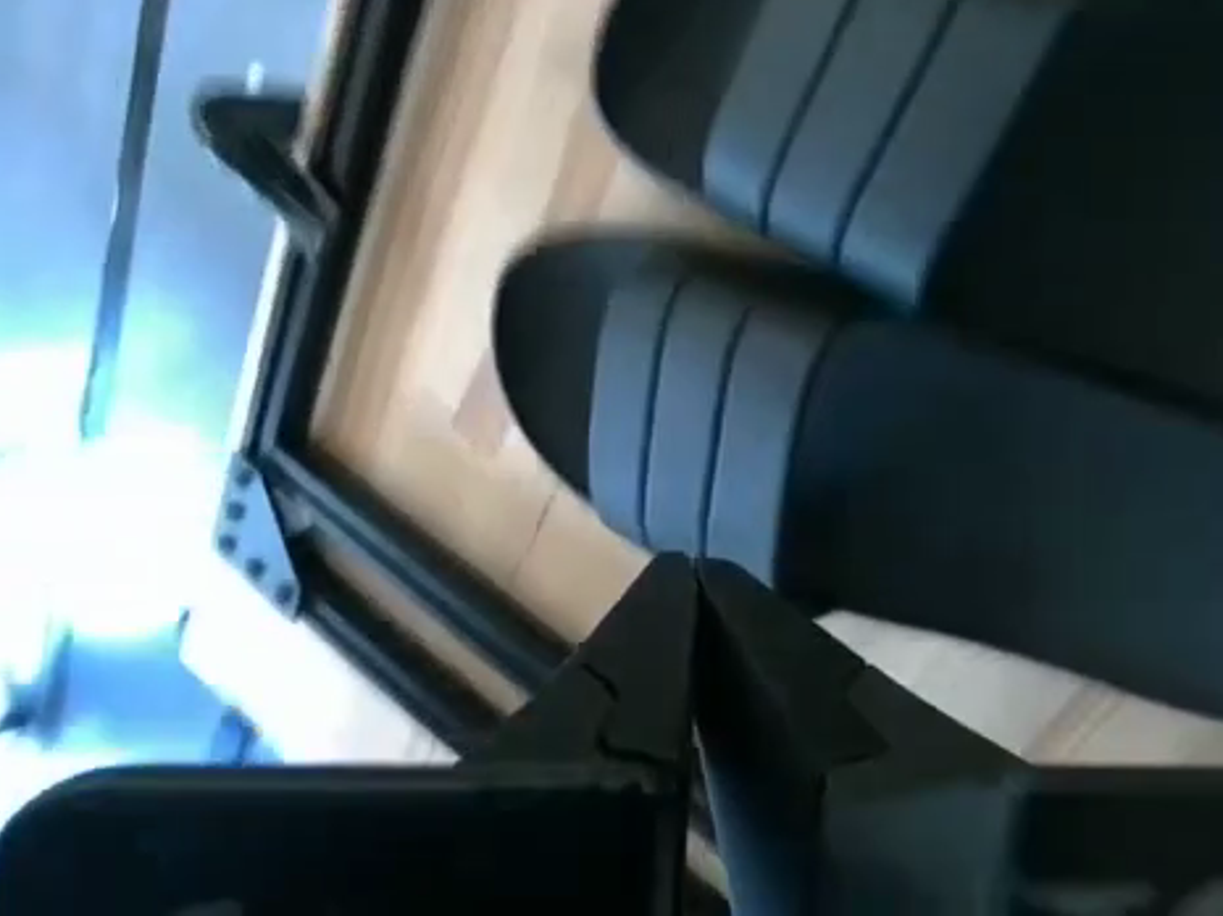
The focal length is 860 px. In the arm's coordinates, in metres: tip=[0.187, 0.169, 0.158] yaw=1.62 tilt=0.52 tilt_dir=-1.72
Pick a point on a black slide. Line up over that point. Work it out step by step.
Black slide: pixel (963, 496)
Going straight down, the gripper lands at: (911, 418)
Offset right in the image: about 0.013 m
Offset up in the image: about -0.021 m
Image right, in the arm's axes = (cos(yaw), sin(yaw)) = (cos(1.62), sin(1.62)) = (-0.049, 0.999)
Image up, in the arm's axes = (-sin(yaw), cos(yaw)) = (-0.999, -0.049)
Move = offset right * image right + offset up * image up = 0.013 * (-0.049, 0.999) + (-0.021) * (-0.999, -0.049) = (0.020, 0.014) m
New position = tip + move = (0.187, 0.169) + (0.020, 0.014) = (0.207, 0.183) m
Distance to move = sqrt(0.020^2 + 0.014^2) = 0.024 m
Already lined up (within 0.02 m)? 0.024 >= 0.02, so no
